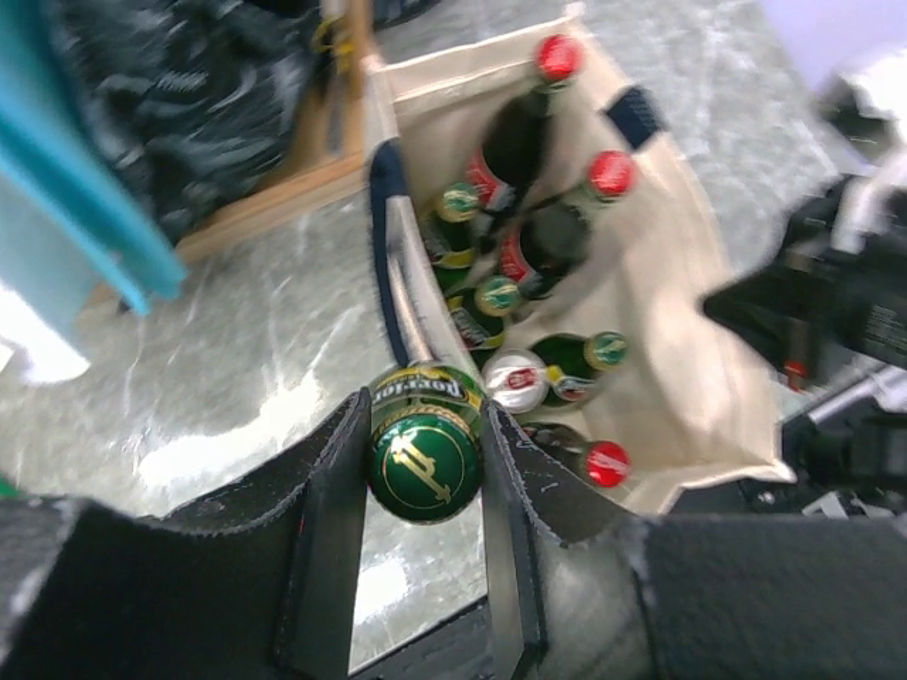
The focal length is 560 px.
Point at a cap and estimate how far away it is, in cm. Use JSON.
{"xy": [605, 461], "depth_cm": 32.3}
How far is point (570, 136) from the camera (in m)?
0.421
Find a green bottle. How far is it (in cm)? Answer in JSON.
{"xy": [577, 360], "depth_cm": 44.0}
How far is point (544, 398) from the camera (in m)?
0.482
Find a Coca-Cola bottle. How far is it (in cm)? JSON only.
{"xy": [505, 166], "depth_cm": 41.6}
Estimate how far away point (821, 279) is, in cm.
24.8
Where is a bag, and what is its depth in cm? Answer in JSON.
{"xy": [690, 410], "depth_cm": 38.4}
